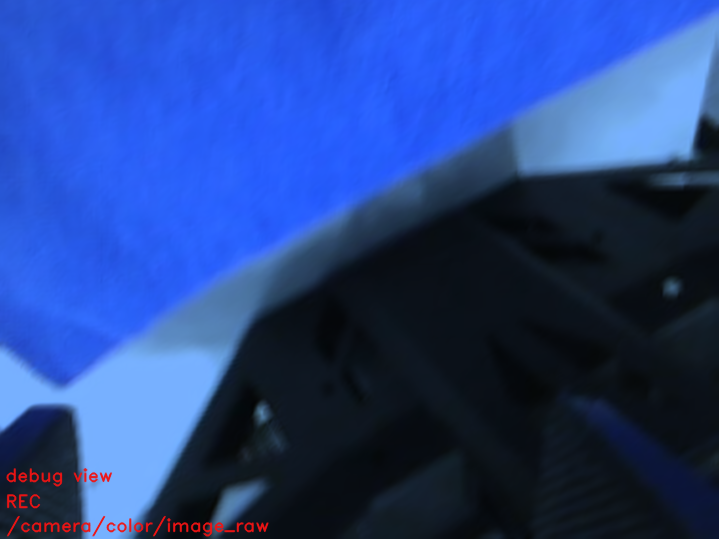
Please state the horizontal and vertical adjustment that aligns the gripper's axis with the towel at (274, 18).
left: 5 mm and up: 47 mm

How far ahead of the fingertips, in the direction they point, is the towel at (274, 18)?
65 mm

